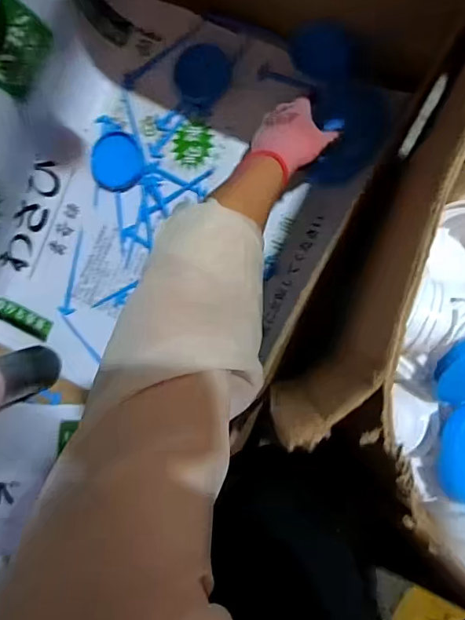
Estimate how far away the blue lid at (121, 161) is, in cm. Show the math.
Edge pixels: (117, 131), (117, 192)
Real size: about 9.1 cm
Size in pixels = 192 - 131 = 61 px
Focal length: about 470 px
Depth = focal length * real size / size in pixels = 470 * 9.1 / 61 = 70.1 cm
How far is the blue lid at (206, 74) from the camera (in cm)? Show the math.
Edge pixels: (202, 43), (202, 106)
Real size: about 9.0 cm
Size in pixels = 106 - 43 = 63 px
Depth = focal length * real size / size in pixels = 470 * 9.0 / 63 = 67.1 cm
